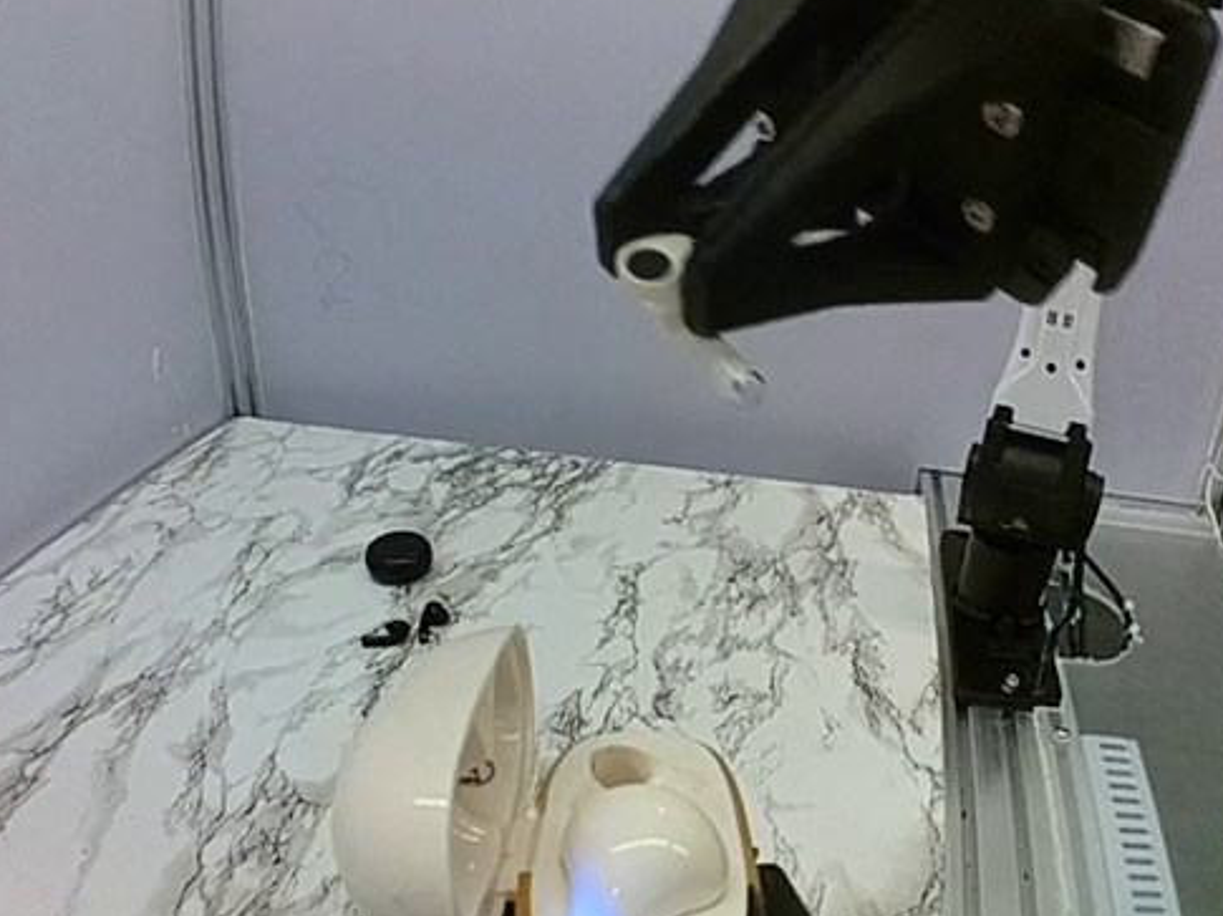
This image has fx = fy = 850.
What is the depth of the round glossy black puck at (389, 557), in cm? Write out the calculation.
Physical size: about 4.8 cm
Edges: (366, 557), (432, 557)
Apparent size = 432 - 366 = 66 px
Distance = focal length * physical size / apparent size = 850 * 4.8 / 66 = 61.8 cm
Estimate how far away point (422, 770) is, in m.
0.066
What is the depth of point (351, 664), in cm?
50.2
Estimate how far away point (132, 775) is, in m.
0.401
